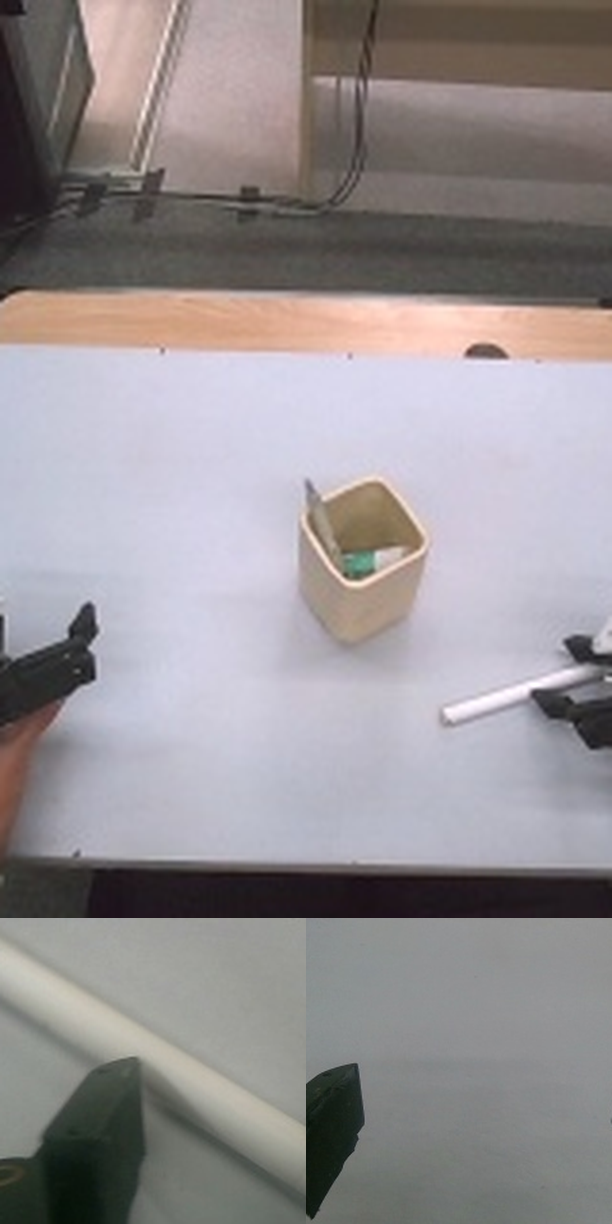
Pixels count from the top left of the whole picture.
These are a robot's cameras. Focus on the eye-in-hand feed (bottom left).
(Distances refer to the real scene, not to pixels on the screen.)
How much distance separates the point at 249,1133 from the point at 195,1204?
0.021 m

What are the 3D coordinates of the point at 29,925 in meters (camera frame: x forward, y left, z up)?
(0.133, 0.034, 0.041)

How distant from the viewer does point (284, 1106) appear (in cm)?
10.5

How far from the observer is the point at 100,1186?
2.71 inches

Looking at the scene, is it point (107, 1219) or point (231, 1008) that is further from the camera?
point (231, 1008)

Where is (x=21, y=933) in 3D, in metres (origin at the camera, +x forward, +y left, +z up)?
(0.133, 0.036, 0.038)

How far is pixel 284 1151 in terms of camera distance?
0.311 feet

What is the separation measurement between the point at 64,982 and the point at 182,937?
0.035 m

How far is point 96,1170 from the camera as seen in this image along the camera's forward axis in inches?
2.68

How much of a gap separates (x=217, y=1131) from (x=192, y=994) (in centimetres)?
3.9

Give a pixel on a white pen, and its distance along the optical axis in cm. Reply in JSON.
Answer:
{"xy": [151, 1069], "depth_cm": 10.1}

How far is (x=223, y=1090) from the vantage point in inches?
4.02

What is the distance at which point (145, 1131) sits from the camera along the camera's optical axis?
0.356 feet

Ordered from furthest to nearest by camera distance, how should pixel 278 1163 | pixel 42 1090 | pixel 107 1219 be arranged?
pixel 42 1090 → pixel 278 1163 → pixel 107 1219

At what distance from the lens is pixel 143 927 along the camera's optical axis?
129 mm

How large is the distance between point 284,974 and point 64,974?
6.0cm

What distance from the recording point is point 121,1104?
0.258 ft

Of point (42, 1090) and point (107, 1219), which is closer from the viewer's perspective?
point (107, 1219)
